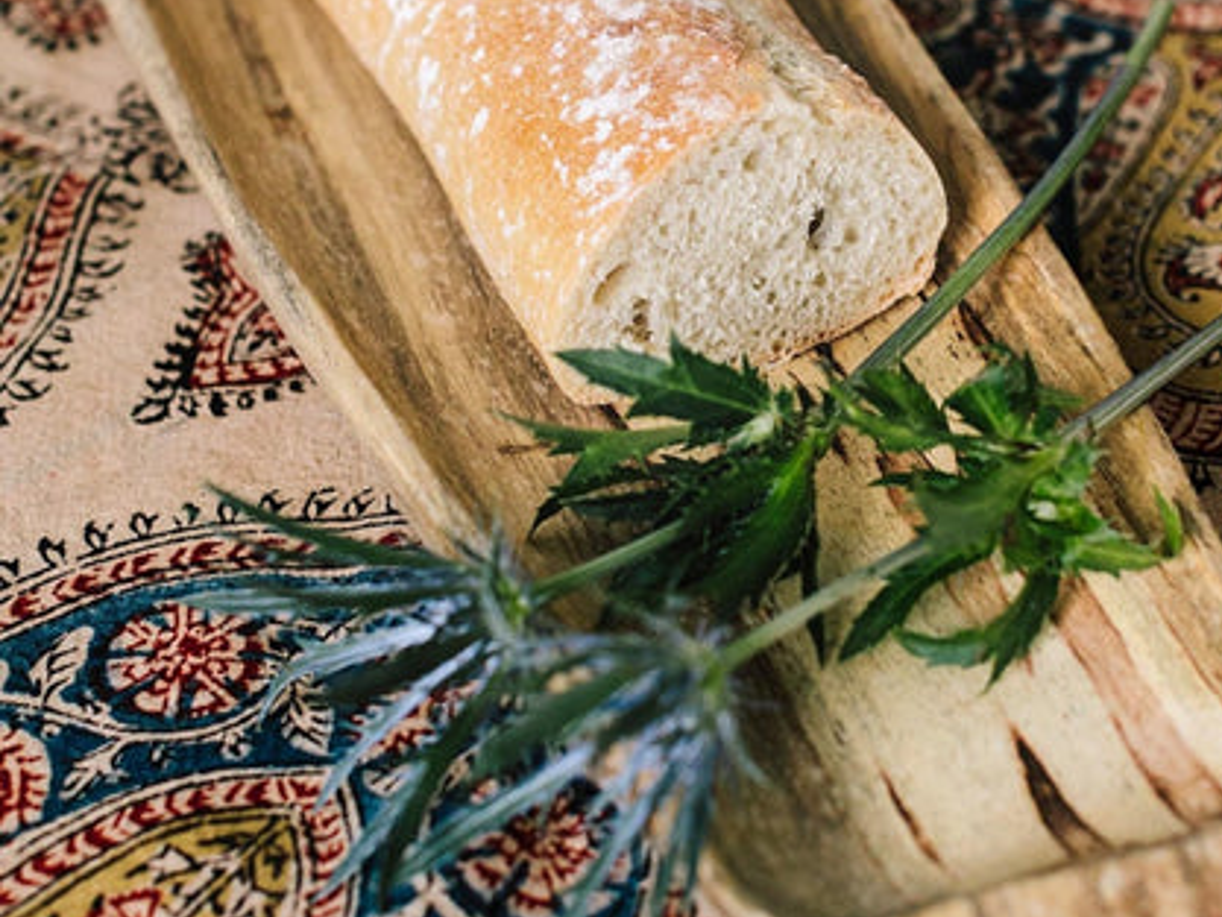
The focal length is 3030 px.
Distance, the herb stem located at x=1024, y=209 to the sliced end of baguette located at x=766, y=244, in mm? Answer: approx. 49 millimeters
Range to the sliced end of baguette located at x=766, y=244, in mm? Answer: approx. 551 millimeters
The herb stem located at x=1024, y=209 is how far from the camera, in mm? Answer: approx. 560 millimeters
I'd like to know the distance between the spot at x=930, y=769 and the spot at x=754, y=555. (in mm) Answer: approx. 45 millimeters
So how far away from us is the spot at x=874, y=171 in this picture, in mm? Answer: approx. 554 millimeters
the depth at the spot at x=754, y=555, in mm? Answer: approx. 501 millimeters
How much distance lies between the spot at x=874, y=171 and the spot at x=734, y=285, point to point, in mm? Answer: approx. 33 millimeters
